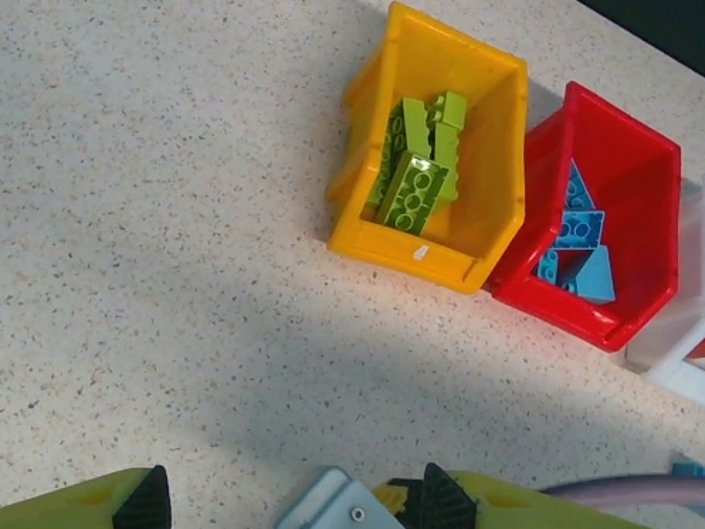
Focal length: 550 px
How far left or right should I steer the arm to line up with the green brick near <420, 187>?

Lining my fingers up with the green brick near <420, 187> takes a sideways move of 8.8 cm to the right.

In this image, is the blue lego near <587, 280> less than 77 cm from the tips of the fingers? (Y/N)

Y

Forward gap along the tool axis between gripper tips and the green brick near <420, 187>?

Depth-wise, along the approach, the green brick near <420, 187> lies in front of the fingers by 32.4 cm.

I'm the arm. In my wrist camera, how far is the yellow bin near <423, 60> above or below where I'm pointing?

In tool coordinates, the vertical delta from the gripper's pointing axis to the yellow bin is 4.1 cm up.

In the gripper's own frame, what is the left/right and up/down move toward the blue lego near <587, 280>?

In the gripper's frame, pointing the fingers straight at the blue lego near <587, 280> calls for a shift of 23.4 cm to the right and 11.8 cm down.

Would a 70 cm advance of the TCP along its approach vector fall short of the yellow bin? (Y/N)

N

